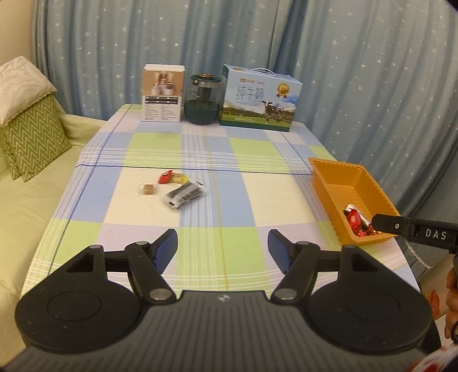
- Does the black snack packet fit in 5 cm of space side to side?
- Yes.
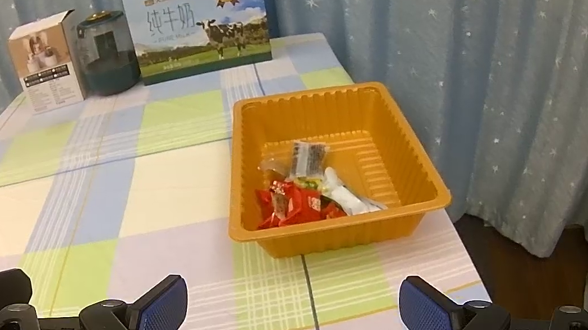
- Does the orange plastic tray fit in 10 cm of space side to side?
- No.
